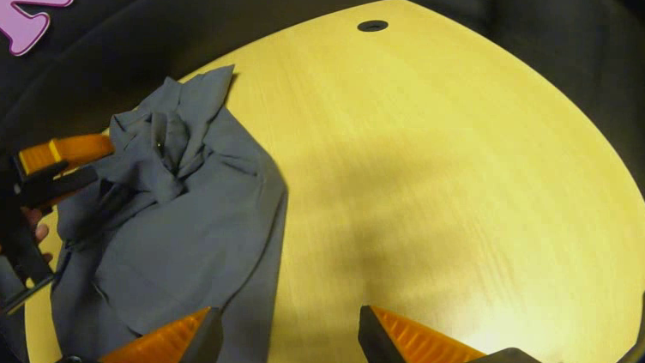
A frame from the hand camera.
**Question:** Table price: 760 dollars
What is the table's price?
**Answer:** The table's price is 760 dollars.

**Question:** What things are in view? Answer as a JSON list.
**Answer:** ["wooden table", "grey cloth", "orange and black gripper fingers", "hand", "pink letter-like shape"]

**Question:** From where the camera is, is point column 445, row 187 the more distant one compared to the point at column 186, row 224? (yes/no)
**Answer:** No

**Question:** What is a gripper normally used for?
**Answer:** Grasping and holding objects

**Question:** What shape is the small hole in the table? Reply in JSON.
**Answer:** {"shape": "oval"}

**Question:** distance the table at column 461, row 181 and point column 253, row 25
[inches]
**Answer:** 19.0 in

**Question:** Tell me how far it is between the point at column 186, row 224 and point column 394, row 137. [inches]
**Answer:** 8.9 in

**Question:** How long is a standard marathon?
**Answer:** About 42.2 kilometres

